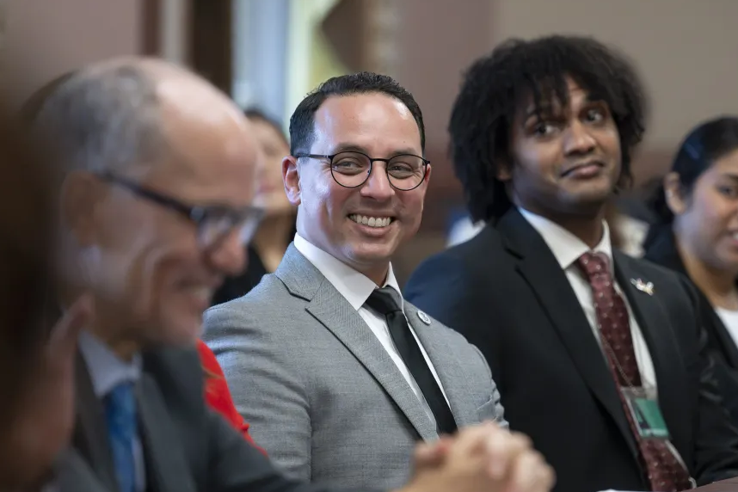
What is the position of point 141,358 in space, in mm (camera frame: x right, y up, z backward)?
(-242, -119, -2949)

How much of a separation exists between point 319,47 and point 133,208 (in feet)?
30.9

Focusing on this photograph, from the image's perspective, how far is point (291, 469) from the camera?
4.04 m

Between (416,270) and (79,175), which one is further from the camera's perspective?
(416,270)

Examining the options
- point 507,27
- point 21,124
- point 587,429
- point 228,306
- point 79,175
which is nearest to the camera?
point 21,124

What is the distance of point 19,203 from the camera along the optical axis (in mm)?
1614

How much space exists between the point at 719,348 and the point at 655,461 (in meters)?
1.33

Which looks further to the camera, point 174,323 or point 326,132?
point 326,132

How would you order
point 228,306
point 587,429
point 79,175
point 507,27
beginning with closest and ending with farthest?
1. point 79,175
2. point 228,306
3. point 587,429
4. point 507,27

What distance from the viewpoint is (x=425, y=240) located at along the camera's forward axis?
37.7 ft

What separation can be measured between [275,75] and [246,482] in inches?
350

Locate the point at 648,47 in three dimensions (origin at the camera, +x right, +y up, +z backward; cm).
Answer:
(132, 94, -1311)

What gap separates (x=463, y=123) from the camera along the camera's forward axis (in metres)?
6.25

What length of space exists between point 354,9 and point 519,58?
622 cm

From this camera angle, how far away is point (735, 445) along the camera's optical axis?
5.93 meters

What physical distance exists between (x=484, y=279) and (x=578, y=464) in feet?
1.58

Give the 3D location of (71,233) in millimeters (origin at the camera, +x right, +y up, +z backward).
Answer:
(-273, 11, -2552)

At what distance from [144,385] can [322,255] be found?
175cm

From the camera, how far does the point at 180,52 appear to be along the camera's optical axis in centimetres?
1088

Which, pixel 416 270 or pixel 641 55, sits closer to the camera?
pixel 416 270

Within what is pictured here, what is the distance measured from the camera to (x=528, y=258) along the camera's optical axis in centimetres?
567

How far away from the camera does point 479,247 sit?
5.71 meters

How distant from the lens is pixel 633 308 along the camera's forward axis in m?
5.82
